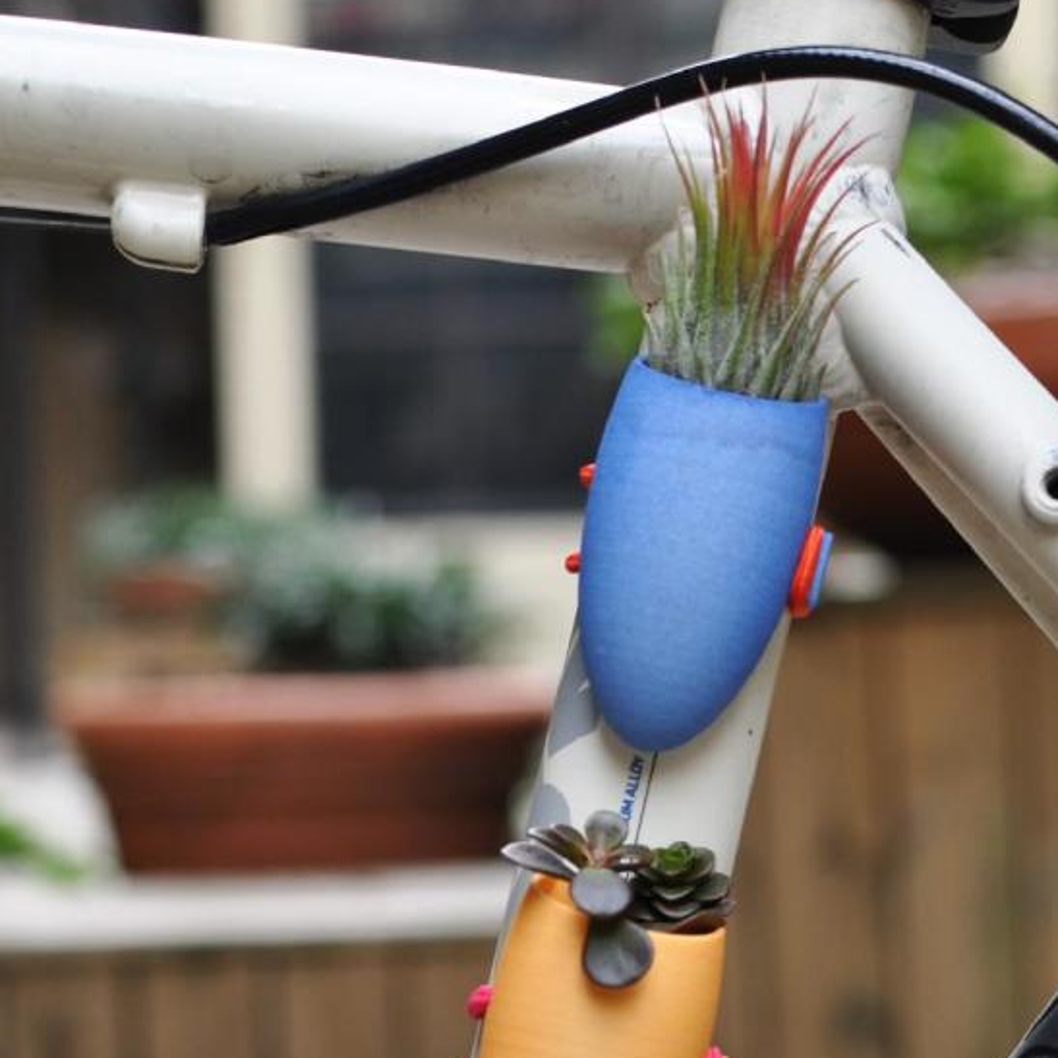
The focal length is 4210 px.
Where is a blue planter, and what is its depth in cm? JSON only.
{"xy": [691, 548], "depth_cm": 67.7}
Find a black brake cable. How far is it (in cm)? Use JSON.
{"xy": [643, 103], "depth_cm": 69.8}
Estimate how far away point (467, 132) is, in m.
0.706
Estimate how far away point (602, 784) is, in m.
0.697
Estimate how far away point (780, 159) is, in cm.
69.8
